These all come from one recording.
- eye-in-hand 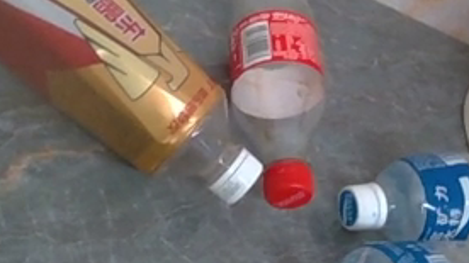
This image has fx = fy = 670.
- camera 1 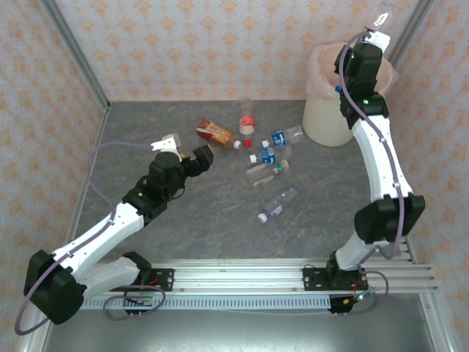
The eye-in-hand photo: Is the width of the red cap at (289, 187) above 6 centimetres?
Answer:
nope
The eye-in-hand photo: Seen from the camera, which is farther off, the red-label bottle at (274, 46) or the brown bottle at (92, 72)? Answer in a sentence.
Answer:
My answer is the red-label bottle.
